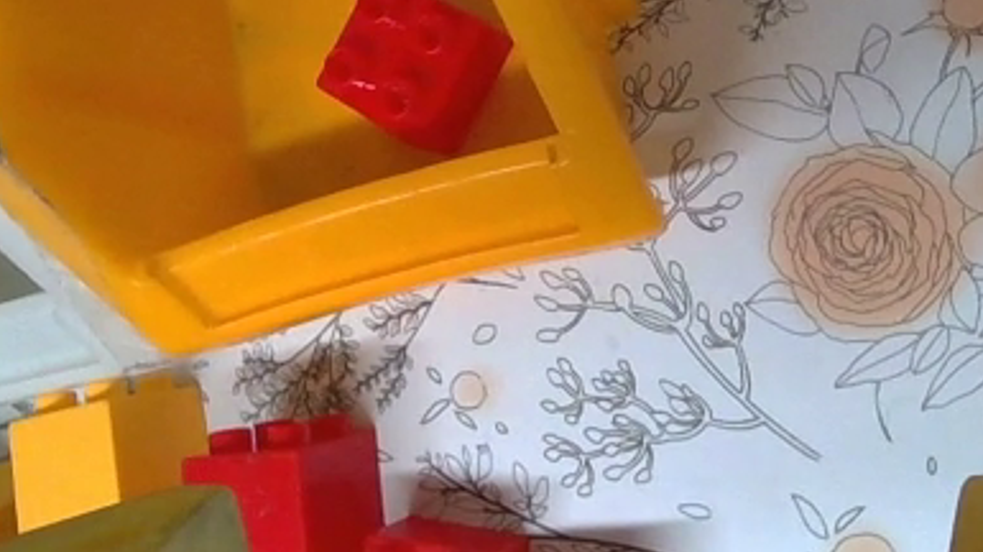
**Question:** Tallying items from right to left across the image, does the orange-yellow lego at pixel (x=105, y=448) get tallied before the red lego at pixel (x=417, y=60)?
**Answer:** no

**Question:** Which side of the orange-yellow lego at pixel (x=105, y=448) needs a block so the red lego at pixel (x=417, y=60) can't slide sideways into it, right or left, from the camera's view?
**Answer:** right

